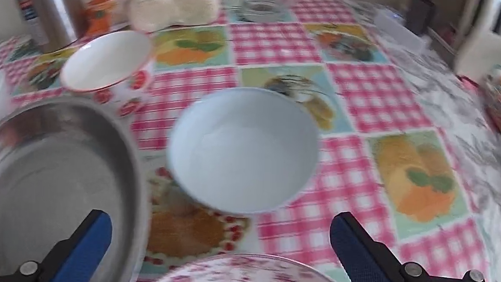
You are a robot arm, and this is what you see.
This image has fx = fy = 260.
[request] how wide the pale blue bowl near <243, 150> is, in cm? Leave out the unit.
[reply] 11.3
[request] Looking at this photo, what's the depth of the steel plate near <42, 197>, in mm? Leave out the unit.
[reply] 195
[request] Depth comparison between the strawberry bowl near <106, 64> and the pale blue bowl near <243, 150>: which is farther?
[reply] strawberry bowl
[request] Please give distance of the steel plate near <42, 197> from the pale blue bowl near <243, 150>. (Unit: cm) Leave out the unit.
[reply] 18.8
